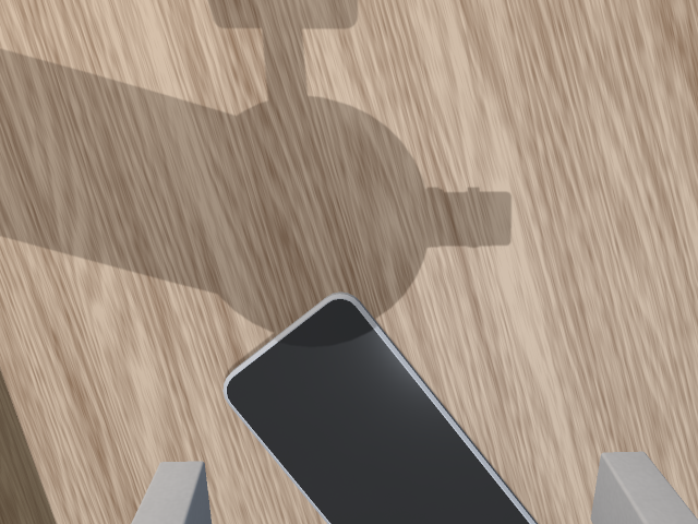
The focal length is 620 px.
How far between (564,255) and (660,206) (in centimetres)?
4.5

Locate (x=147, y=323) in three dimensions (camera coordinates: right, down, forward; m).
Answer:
(-0.092, 0.028, 0.285)

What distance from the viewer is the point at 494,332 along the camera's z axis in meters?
0.278

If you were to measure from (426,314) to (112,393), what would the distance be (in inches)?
5.93

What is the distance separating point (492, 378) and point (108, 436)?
18.1 centimetres

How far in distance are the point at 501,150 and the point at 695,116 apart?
8.2 centimetres

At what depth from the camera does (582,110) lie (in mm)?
265

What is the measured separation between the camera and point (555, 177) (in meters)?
0.268

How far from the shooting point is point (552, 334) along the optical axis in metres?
0.277

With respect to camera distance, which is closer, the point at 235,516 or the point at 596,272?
the point at 596,272

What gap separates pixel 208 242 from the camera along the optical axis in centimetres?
27.9

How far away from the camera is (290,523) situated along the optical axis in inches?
11.55

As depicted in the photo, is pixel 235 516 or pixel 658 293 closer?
pixel 658 293

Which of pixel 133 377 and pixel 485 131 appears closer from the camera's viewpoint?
pixel 485 131

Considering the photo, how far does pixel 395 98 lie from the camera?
10.54 inches

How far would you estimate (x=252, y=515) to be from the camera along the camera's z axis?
29.4cm

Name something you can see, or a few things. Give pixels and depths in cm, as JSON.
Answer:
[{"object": "phone", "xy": [363, 427], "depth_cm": 27.7}]

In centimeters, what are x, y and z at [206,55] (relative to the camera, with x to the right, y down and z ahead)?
(-6.2, -9.0, 26.9)
